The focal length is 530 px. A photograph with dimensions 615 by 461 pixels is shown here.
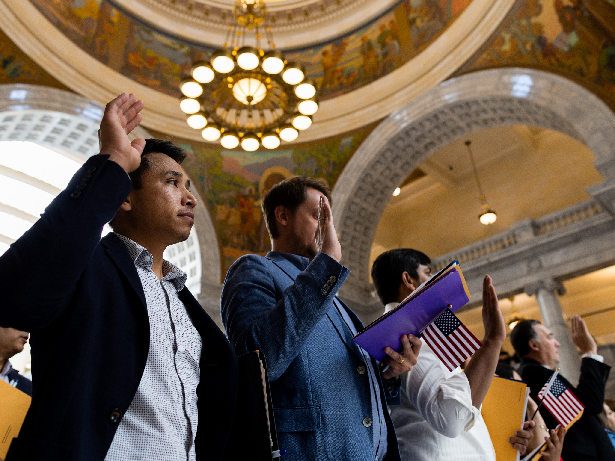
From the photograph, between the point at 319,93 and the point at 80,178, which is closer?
the point at 80,178

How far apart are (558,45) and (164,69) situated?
28.5ft

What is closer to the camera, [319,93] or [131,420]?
[131,420]

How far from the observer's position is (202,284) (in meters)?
11.8

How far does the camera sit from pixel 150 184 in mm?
1659

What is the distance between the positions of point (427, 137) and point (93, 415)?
11621 mm

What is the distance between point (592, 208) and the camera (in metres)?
11.0

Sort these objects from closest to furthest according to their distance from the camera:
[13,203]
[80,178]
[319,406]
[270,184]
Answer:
1. [80,178]
2. [319,406]
3. [270,184]
4. [13,203]

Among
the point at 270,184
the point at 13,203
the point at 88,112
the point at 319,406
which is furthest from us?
the point at 13,203

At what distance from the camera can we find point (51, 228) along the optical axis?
1.07 meters

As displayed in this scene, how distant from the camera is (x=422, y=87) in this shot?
11.6m

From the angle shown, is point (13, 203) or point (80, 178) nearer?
point (80, 178)

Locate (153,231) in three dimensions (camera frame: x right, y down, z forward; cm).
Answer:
(-47, 0, 162)

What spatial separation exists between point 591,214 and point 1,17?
1227 centimetres

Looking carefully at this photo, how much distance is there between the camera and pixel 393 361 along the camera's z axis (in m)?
1.87

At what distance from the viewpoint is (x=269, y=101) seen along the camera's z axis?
10578mm

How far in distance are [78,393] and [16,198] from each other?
17058 millimetres

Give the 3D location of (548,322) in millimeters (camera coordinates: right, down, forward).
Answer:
(4834, 1844, 10585)

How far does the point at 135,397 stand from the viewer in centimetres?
123

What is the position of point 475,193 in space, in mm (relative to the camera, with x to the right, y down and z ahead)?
(5264, -1169, 16577)

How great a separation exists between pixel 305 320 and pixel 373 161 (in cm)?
1089

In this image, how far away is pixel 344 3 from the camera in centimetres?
1319

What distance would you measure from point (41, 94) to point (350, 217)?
275 inches
